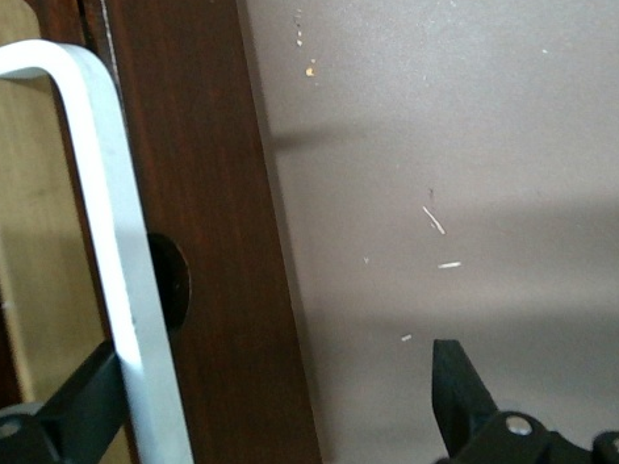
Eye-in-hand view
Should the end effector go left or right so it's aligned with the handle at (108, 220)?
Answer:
left
